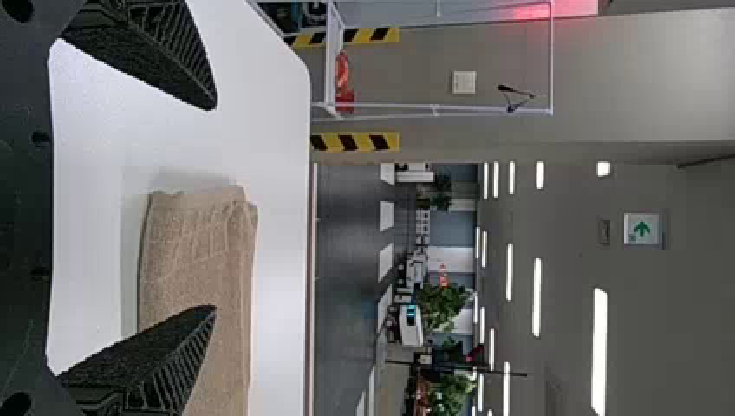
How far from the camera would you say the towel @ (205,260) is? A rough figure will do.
Roughly 36 cm.
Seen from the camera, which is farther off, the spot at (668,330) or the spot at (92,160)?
Probably the spot at (668,330).
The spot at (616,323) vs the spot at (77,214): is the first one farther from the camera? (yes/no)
yes
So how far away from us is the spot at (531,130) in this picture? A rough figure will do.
About 203 cm.
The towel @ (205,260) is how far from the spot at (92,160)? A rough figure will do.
Looks like 14 cm.
